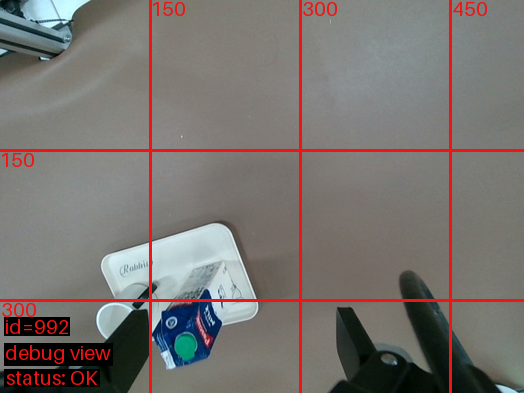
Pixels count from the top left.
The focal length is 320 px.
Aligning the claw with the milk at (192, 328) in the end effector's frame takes nine centimetres left and seventeen centimetres down.
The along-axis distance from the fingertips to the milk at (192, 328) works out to twenty-nine centimetres.
